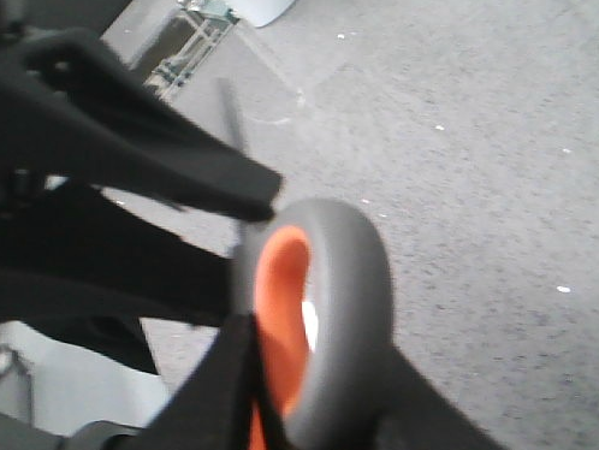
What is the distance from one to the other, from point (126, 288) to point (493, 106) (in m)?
0.397

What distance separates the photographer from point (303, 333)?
0.329 feet

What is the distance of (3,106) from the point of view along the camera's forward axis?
0.134 metres

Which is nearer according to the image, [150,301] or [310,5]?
[150,301]

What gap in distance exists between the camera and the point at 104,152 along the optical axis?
0.139m

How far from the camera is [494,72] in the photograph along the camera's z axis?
1.676ft

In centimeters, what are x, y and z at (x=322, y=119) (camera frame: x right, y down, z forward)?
(2.7, -12.1, 67.0)

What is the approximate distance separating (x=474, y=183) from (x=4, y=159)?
0.372m

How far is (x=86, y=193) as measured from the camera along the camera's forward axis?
173mm

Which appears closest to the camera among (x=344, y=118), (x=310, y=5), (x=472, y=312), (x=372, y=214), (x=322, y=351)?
(x=322, y=351)

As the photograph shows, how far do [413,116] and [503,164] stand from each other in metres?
0.134

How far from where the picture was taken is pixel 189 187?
0.151m

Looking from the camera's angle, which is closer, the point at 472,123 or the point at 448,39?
the point at 472,123

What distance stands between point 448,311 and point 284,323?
0.321 metres

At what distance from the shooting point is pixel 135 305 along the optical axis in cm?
17.6

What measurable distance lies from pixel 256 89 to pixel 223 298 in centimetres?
70.6

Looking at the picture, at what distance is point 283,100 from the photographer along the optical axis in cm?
77.4

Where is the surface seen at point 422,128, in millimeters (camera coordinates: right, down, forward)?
(113, -89, 535)

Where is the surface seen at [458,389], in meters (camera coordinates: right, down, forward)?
(0.097, 0.099, 0.365)

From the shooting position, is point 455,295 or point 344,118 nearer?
point 455,295

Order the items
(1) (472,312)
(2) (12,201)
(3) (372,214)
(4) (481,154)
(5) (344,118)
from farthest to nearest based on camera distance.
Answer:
(5) (344,118), (3) (372,214), (4) (481,154), (1) (472,312), (2) (12,201)

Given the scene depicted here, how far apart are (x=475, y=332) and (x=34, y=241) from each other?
11.36 inches

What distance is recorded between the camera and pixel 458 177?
46.7cm
